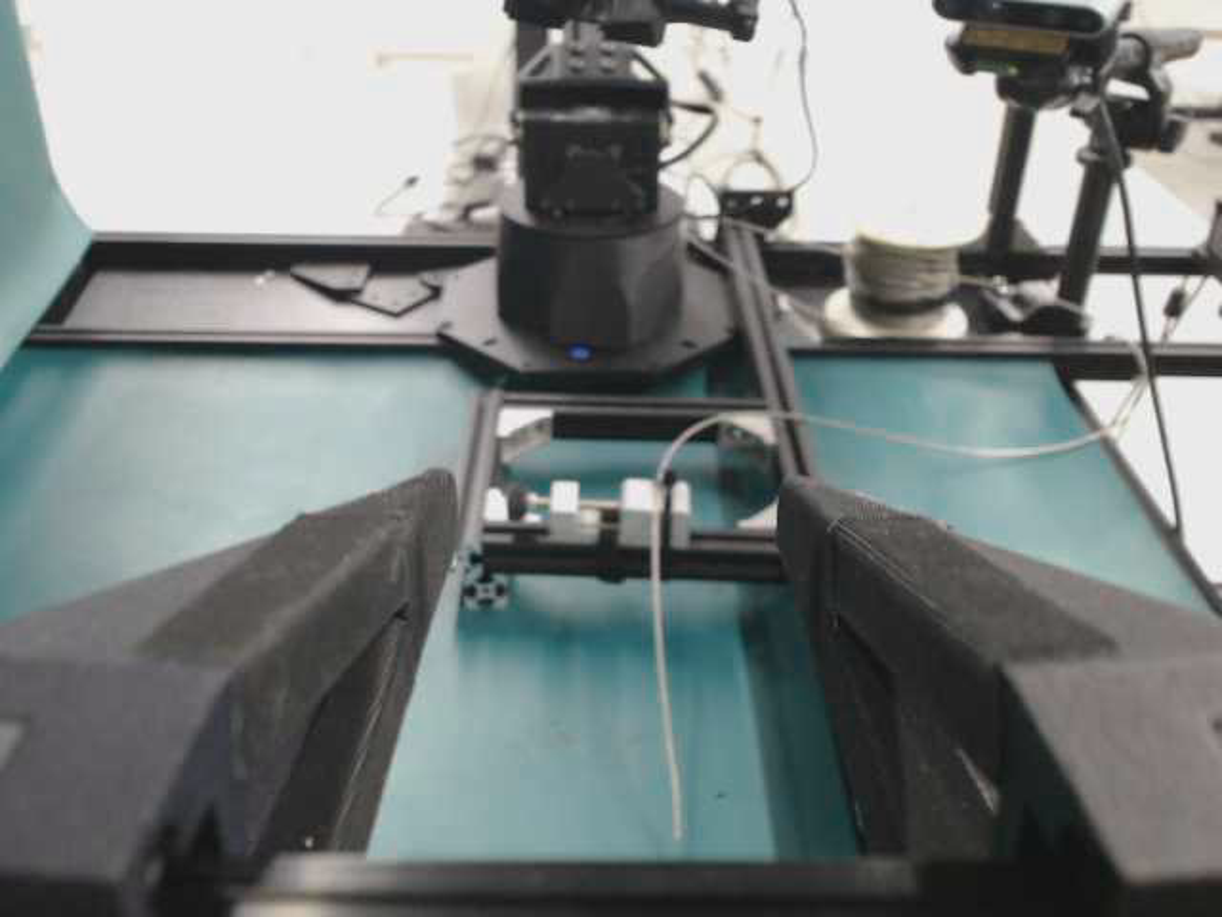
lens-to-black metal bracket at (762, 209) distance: 38.3in
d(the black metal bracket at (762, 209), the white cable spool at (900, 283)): 6.4in
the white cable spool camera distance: 33.5in
